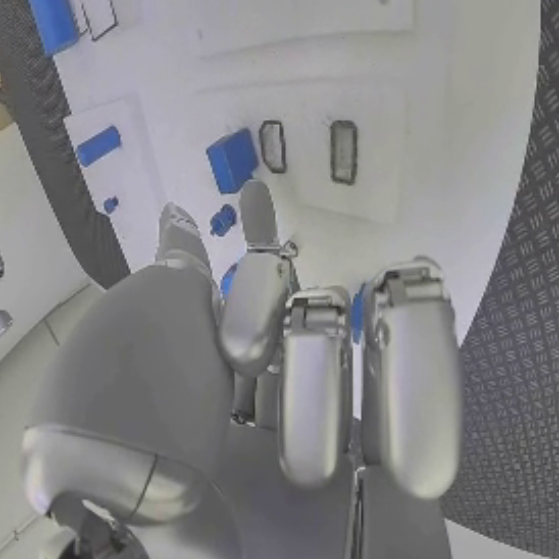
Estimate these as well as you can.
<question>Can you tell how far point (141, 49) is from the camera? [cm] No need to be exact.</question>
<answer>14</answer>
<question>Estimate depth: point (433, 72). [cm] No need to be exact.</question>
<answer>9</answer>
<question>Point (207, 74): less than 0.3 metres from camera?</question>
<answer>Yes.</answer>
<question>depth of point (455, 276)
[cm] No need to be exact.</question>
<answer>13</answer>
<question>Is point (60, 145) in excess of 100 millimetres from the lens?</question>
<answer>Yes.</answer>
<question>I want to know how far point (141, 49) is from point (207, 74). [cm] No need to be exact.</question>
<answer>6</answer>
